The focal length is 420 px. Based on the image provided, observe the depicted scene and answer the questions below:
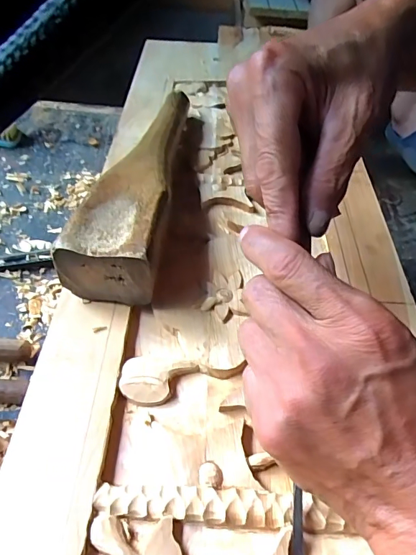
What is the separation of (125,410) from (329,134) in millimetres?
191

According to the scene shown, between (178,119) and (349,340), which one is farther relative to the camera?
(178,119)

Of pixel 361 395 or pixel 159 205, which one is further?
pixel 159 205

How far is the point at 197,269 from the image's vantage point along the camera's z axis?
12.66 inches

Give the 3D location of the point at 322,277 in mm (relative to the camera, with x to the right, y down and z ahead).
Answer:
(51, 0, 189)

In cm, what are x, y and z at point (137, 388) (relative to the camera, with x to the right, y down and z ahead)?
(-4.3, 6.7, 25.1)

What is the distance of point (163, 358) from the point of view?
27.1 centimetres

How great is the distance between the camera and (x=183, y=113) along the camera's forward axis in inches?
17.43

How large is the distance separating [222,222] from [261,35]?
442 mm

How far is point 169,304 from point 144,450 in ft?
0.336

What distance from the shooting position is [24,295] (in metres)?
0.360

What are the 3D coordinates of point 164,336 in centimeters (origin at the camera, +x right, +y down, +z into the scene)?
(-3.0, 4.0, 28.6)

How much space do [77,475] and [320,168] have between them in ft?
0.661

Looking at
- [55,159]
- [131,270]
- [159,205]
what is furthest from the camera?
[55,159]

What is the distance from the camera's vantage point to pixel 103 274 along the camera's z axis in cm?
27.0

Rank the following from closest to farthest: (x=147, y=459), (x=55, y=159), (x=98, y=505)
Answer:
(x=98, y=505)
(x=147, y=459)
(x=55, y=159)

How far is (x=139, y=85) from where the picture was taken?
50.9cm

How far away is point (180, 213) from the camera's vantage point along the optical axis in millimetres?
370

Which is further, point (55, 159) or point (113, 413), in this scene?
point (55, 159)

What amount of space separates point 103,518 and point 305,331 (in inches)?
5.31

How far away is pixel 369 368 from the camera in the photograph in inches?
6.79

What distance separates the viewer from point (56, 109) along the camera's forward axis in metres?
0.565

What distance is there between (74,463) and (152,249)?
0.130 meters
